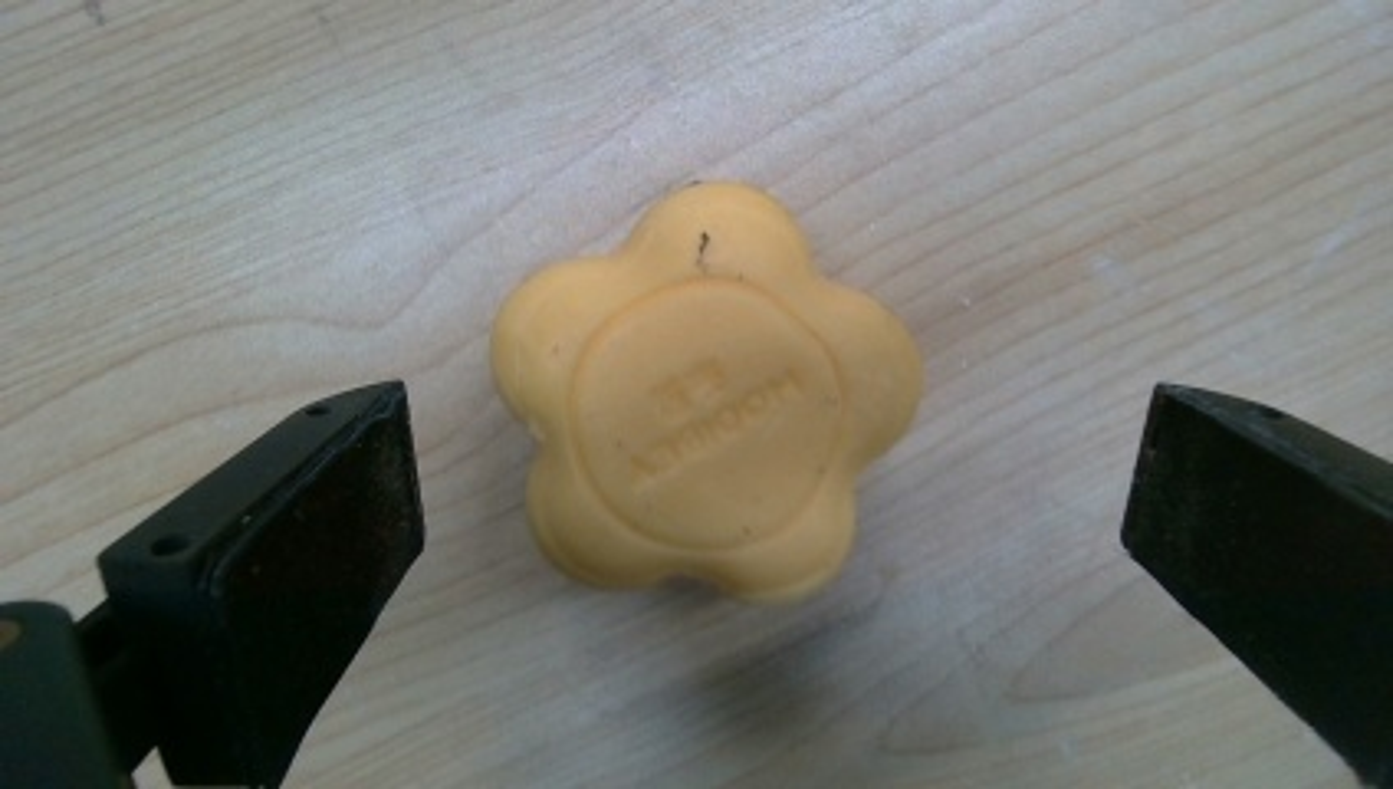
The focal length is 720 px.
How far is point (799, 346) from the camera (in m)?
0.10
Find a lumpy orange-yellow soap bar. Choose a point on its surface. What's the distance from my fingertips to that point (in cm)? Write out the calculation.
Where the fingertips would meet: pixel (757, 442), depth ≈ 11.4 cm
Lumpy orange-yellow soap bar: pixel (707, 376), depth ≈ 9.8 cm
Ahead = object depth − fingertip depth = 9.8 − 11.4 = -1.6 cm
Right of the fingertips ≈ -0.8 cm
Down from the fingertips ≈ -1.0 cm
Distance = √(ahead² + right² + down²) = √((-1.6)² + (-0.8)² + (-1.0)²) = 2.0 cm
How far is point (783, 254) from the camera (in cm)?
10.1
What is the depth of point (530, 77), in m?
0.12
